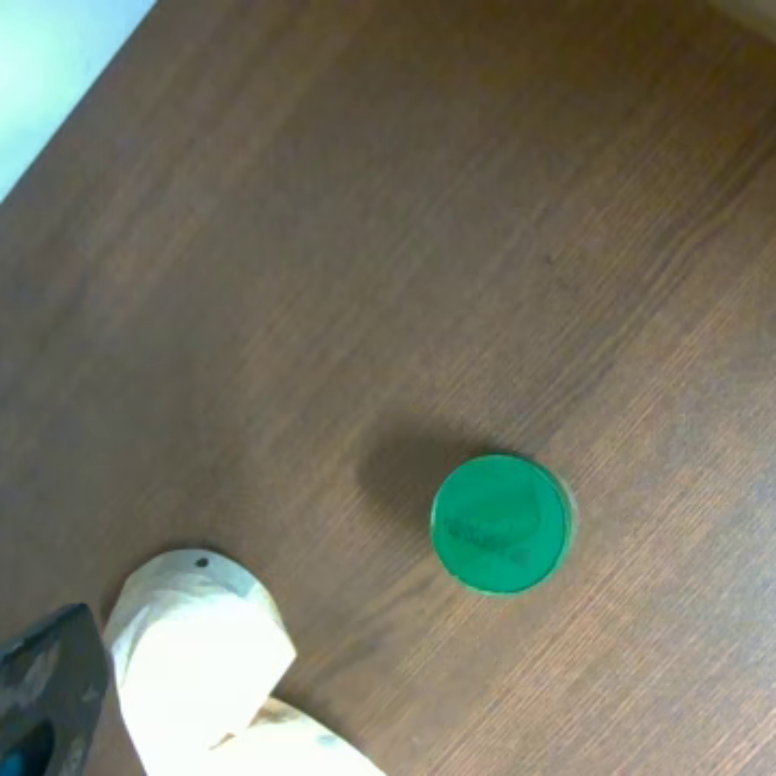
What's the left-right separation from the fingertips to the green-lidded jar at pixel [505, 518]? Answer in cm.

Around 1.4 cm right.

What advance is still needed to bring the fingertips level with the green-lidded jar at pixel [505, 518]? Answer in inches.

Close to 8.0 in.

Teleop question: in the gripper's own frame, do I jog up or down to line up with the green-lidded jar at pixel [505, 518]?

The gripper should go down.

